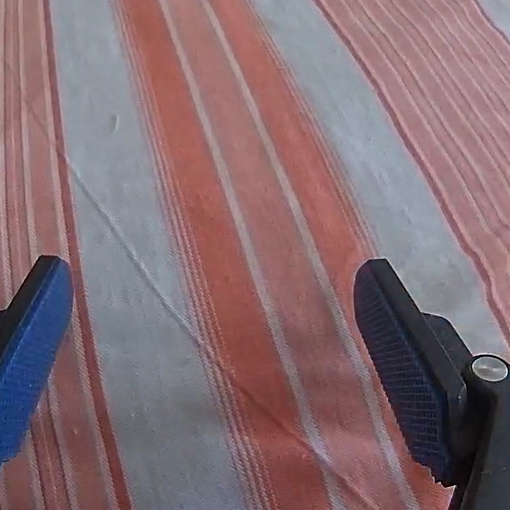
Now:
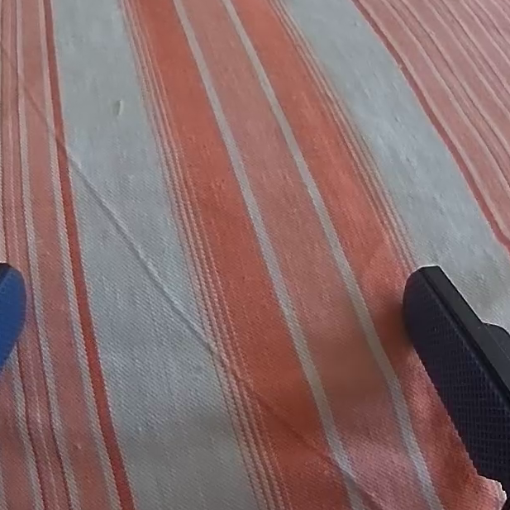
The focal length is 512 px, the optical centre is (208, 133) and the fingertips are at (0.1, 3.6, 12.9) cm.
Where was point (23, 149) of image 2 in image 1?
[25, 157]
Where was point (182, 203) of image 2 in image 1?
[172, 210]
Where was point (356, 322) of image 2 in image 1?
[330, 319]
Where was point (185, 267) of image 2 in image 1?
[174, 268]
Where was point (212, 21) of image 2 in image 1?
[202, 43]
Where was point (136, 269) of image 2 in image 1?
[129, 269]
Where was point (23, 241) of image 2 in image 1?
[25, 242]
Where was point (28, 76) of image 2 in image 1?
[30, 89]
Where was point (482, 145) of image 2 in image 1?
[450, 164]
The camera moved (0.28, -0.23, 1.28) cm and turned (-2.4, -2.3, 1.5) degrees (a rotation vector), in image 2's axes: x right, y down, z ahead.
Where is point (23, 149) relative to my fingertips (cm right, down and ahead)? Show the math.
Same point in image 1: (25, 157)
Lens distortion: small
Without the rotation = (25, 157) rotated by (2.4, 2.3, -1.5) degrees = (48, 140)
Parallax in x = 48 - 23 = 25 px
Pixels from centre = 48 - 208 = -160 px
Depth = (focal length · move right - pixels from centre · move ahead) / parallax = (512 · 0.28 - (-160) · 1.28) / 25 = (143.36 - (-204.8)) / 25 = 348.16 / 25 = 13.9 cm
Right of the camera ≈ -5.3 cm
Down from the camera ≈ 0.4 cm
Offset = (right, down, depth) - fingertips = (-5.3, 0.4, 13.9) - (0.1, 3.6, 12.9) = (-5.4, -3.2, 1.0) cm
Would closing now pinch that exact spot? no
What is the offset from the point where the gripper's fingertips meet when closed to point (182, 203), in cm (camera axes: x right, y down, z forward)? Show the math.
Same point in image 1: (172, 210)
Lens distortion: small
Without the rotation = (172, 210) rotated by (2.4, 2.3, -1.5) degrees = (194, 189)
Parallax in y = 189 - 203 = -14 px
Pixels from centre = 189 - 133 = 56 px
Depth = (focal length · move down - pixels from centre · move ahead) / parallax = (512 · (-0.23) - 56 · 1.28) / (-14) = (-117.76 - 71.68) / (-14) = -189.44 / (-14) = 13.5 cm
Right of the camera = (x - centre x) · depth / focal length = (182 - 208) · 13.5 / 512 = -0.7 cm
Down from the camera = (y - centre y) · depth / focal length = (203 - 133) · 13.5 / 512 = 1.8 cm
Offset = (right, down, depth) - fingertips = (-0.7, 1.8, 13.5) - (0.1, 3.6, 12.9) = (-0.8, -1.8, 0.6) cm
Would closing now pinch that exact spot? maybe
